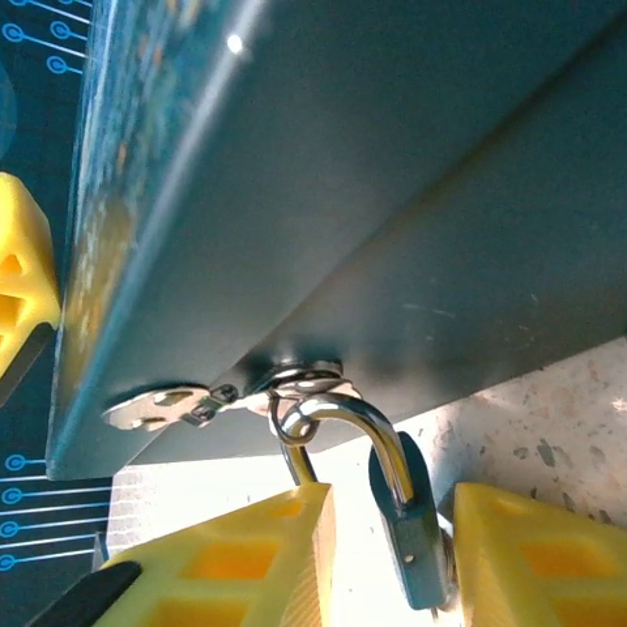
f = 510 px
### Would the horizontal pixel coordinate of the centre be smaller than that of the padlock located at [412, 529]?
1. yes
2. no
1. yes

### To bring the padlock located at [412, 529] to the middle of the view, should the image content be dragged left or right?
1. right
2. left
2. left

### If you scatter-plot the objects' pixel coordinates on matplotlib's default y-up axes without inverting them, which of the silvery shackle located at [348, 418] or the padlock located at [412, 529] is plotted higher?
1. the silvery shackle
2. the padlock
2. the padlock

